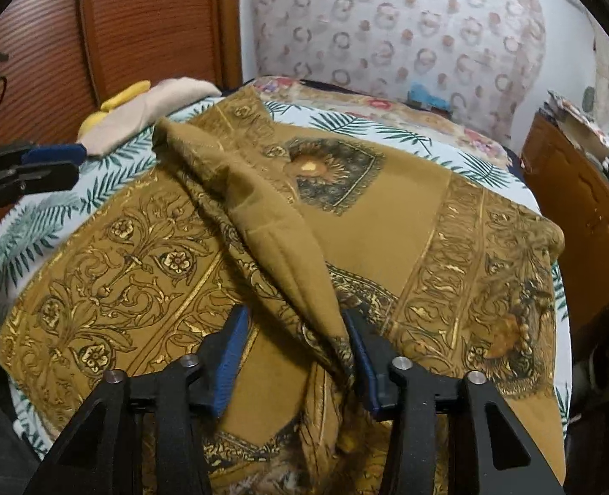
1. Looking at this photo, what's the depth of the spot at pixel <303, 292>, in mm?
About 111mm.
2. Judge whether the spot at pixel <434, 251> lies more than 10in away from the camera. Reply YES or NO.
NO.
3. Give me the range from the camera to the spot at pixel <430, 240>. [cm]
17.6cm.
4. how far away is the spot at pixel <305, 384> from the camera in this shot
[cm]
Around 10.1cm.
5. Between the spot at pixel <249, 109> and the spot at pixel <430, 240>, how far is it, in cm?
That's roughly 21.0cm.
